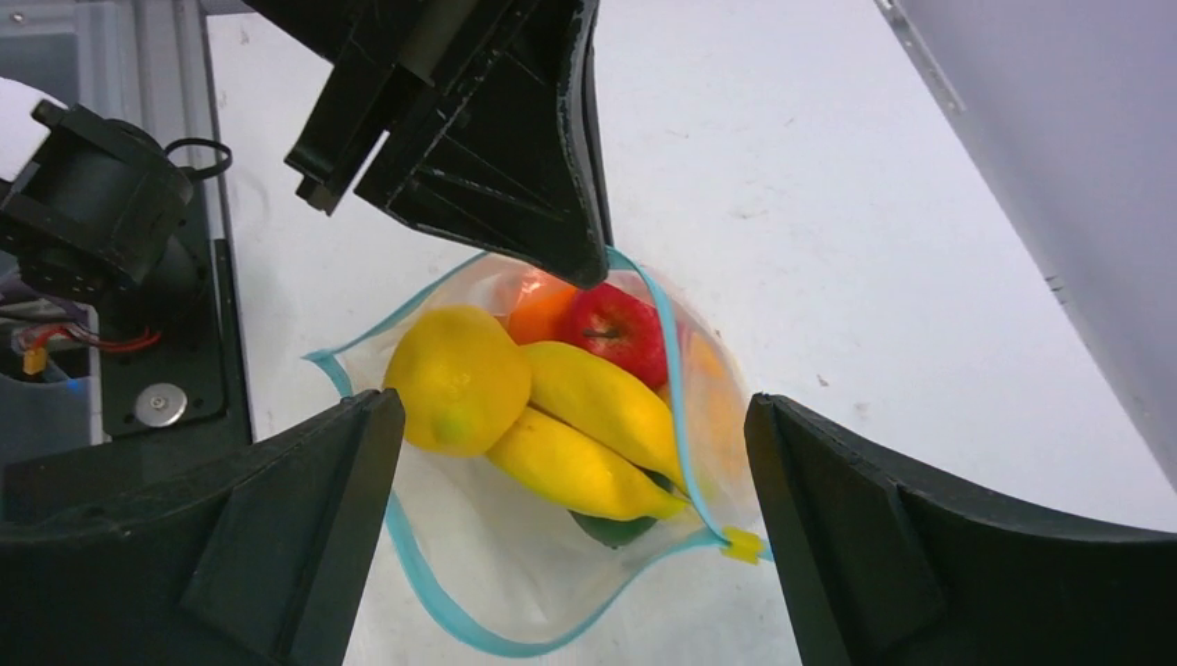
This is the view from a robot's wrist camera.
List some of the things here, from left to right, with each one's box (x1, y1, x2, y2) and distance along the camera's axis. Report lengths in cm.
yellow round fruit: [383, 305, 532, 456]; 25.9 cm
yellow banana: [486, 407, 687, 520]; 28.3 cm
yellow banana: [522, 341, 686, 493]; 28.4 cm
red apple: [562, 283, 668, 390]; 35.0 cm

